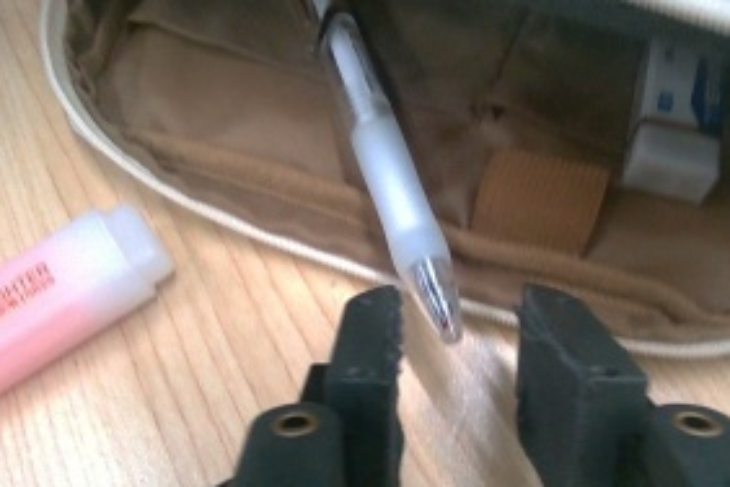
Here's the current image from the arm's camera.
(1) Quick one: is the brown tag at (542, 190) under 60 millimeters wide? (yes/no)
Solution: Yes.
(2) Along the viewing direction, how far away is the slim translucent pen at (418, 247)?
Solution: Approximately 10 centimeters.
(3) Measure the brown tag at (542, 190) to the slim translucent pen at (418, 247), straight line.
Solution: Approximately 4 centimeters.
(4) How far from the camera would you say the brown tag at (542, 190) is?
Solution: Approximately 12 centimeters.
